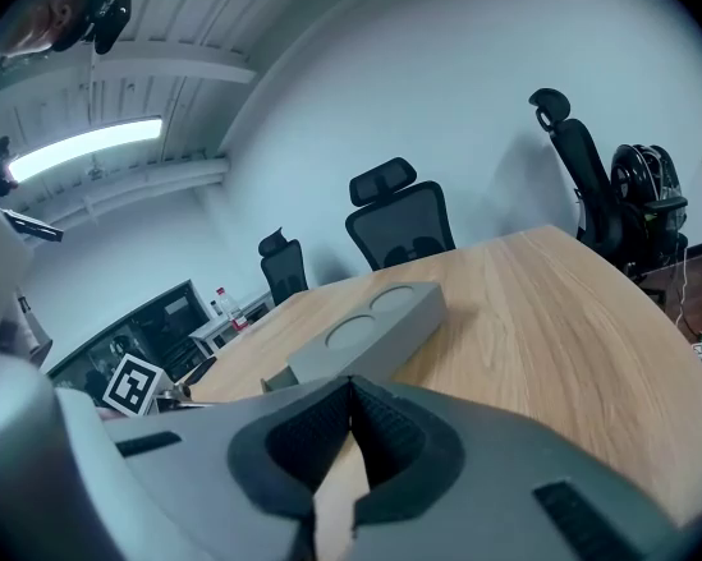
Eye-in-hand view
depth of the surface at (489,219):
108.0 centimeters.
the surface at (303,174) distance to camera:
161.1 centimeters.
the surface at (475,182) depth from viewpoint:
103.6 centimeters.
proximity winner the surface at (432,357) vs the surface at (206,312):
The surface at (432,357).
